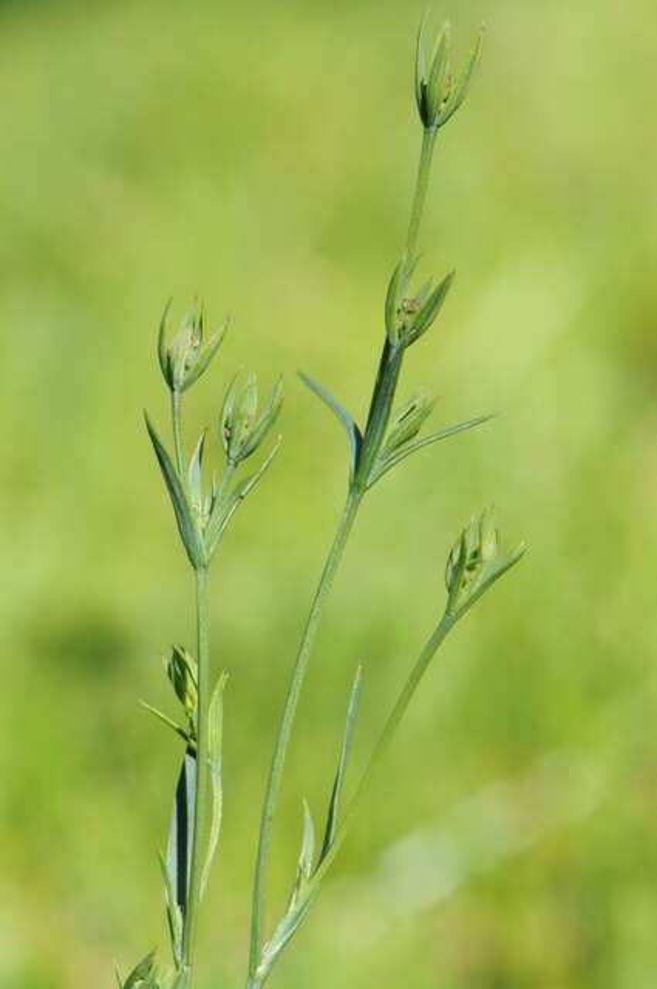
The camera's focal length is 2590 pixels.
camera-to-narrow leaf located at (215, 773) distance: 0.132 meters
measured depth of the pointed leaf tip located at (340, 416): 0.132 meters
distance camera to the green flower bud located at (441, 78): 0.125 meters
